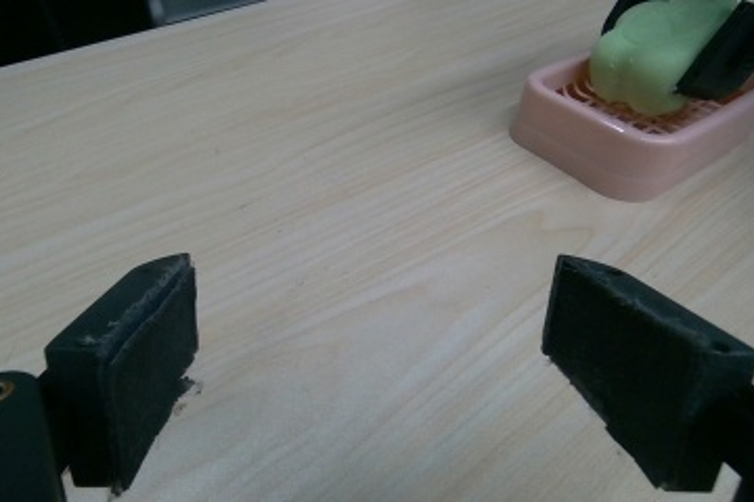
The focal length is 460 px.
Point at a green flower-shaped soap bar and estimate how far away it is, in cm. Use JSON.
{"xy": [644, 55], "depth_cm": 21.9}
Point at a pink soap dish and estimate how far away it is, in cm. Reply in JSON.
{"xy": [629, 151], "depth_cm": 20.9}
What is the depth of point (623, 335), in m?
0.077
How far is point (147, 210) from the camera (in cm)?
22.9
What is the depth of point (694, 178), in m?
0.234
